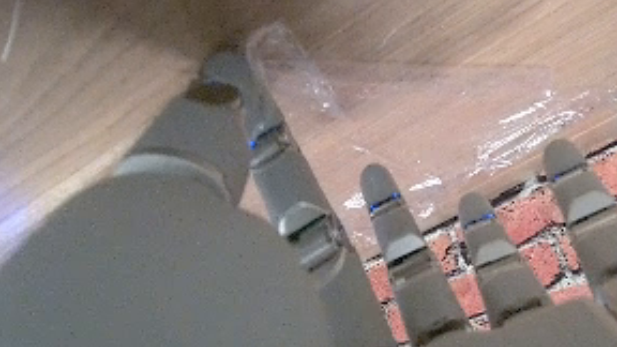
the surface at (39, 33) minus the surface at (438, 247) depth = -60 cm
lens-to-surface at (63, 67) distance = 13 cm
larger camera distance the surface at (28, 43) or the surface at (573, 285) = The surface at (573, 285)
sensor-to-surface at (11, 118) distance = 14 cm
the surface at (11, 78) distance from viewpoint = 13 cm
